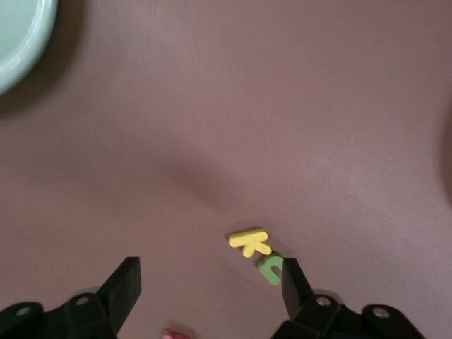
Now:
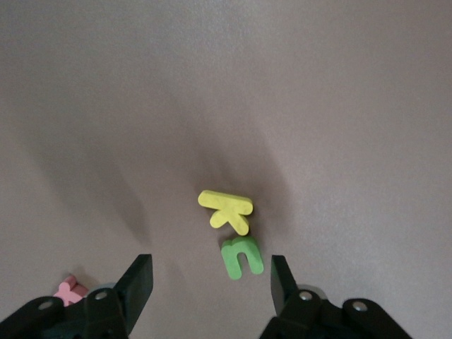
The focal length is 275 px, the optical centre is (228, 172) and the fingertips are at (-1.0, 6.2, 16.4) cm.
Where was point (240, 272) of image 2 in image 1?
[278, 278]
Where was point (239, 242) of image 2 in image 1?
[269, 259]
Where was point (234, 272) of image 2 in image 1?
[274, 280]
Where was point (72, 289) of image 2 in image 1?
[173, 337]
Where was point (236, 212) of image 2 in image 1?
[257, 241]
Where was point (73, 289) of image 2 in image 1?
[174, 337]
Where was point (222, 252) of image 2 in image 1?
[260, 270]
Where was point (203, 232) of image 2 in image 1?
[241, 262]
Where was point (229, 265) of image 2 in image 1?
[269, 276]
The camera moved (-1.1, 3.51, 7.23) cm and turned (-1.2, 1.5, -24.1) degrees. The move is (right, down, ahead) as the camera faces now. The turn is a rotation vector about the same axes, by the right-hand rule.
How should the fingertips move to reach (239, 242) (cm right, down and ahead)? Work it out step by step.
Same point in image 1: (269, 259)
Lens distortion: small, but there's too little parallax to triangulate reliably
Depth by eye ≈ 16.9 cm
Right of the camera = (x - centre x) · depth / focal length = (239 - 228) · 16.9 / 275 = 0.7 cm
Down from the camera = (y - centre y) · depth / focal length = (242 - 172) · 16.9 / 275 = 4.3 cm
From the fingertips = (right, down, depth) - fingertips = (0.7, 4.3, 16.9) - (-1.0, 6.2, 16.4) = (1.7, -1.9, 0.5) cm
Between the fingers? no
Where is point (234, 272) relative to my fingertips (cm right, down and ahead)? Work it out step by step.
Same point in image 1: (274, 280)
Lens distortion: small
With the camera's turn undone = (274, 280) rotated by (1.2, -1.5, 24.1) degrees = (220, 281)
Disparity in x = 220 - 234 = -14 px
Pixels from centre = 220 - 228 = -8 px
Depth = (focal length · move right - pixels from centre · move ahead) / disparity = (275 · (-1.1) - (-8) · 7.23) / (-14) = (-302.5 - (-57.84)) / (-14) = -244.66 / (-14) = 17.5 cm
Right of the camera = (x - centre x) · depth / focal length = (234 - 228) · 17.5 / 275 = 0.4 cm
Down from the camera = (y - centre y) · depth / focal length = (272 - 172) · 17.5 / 275 = 6.4 cm
From the fingertips = (right, down, depth) - fingertips = (0.4, 6.4, 17.5) - (-1.0, 6.2, 16.4) = (1.4, 0.2, 1.1) cm
Between the fingers? maybe
